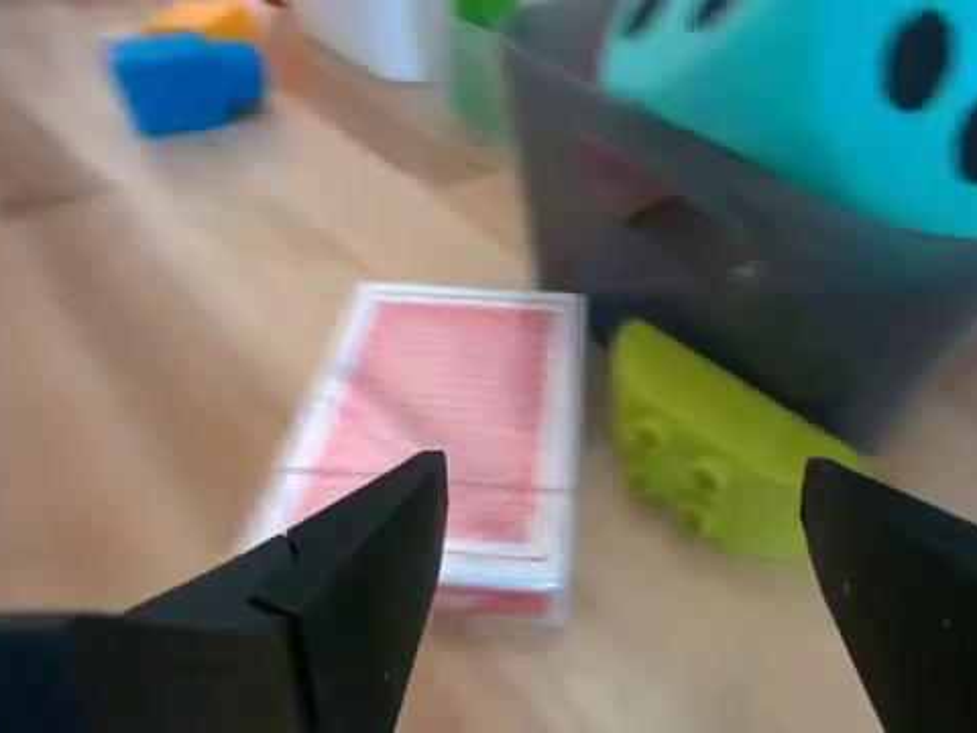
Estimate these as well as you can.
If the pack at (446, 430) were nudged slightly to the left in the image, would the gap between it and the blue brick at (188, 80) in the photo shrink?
Yes
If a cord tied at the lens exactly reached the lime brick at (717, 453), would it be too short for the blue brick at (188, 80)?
Yes
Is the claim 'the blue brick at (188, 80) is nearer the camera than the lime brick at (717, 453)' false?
Yes
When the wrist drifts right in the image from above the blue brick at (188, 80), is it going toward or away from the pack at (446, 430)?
Toward
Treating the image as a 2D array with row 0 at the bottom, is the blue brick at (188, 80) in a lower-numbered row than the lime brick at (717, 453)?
No
